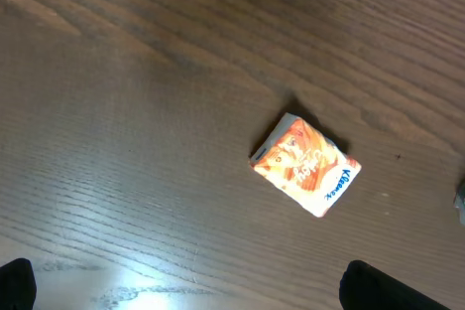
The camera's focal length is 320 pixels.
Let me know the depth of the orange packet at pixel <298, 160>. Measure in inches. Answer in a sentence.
In this image, the depth of the orange packet at pixel <298, 160> is roughly 10 in.

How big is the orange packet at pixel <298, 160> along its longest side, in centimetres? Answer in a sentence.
Physically, the orange packet at pixel <298, 160> is about 7 cm in length.

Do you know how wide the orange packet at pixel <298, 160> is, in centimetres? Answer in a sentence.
Measured across, the orange packet at pixel <298, 160> comes to 5 cm.

